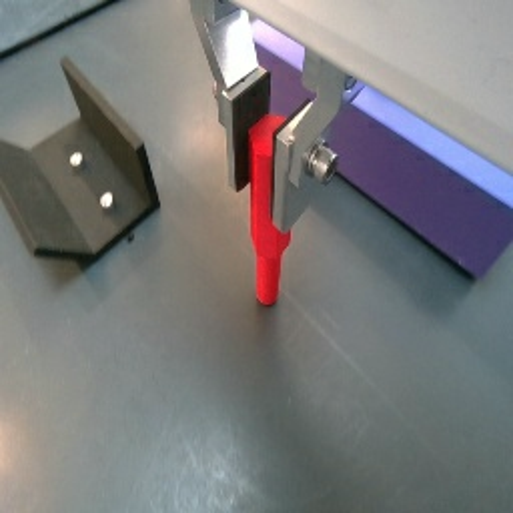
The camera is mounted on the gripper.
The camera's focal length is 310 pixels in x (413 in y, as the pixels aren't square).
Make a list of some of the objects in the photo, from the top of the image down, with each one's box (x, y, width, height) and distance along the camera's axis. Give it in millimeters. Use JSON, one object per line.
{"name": "purple rectangular block", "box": [259, 48, 254, 229], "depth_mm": 201}
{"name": "black metal bracket", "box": [0, 58, 160, 203], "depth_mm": 252}

